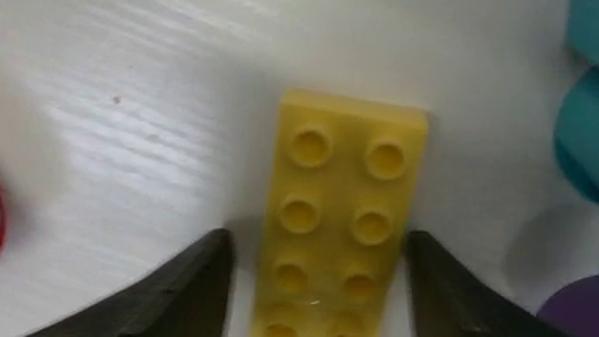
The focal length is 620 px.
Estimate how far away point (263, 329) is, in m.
0.146
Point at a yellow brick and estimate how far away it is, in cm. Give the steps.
Location: (348, 153)
Edges: (258, 263), (388, 283)
Span in the image = √((388 - 258)² + (283 - 263)²) = 132 px
Real span ≈ 3.0 cm
Depth = focal length · real span / span in the image = 620 · 3.0 / 132 = 14.1 cm
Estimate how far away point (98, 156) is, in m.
0.141
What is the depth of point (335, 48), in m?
0.131
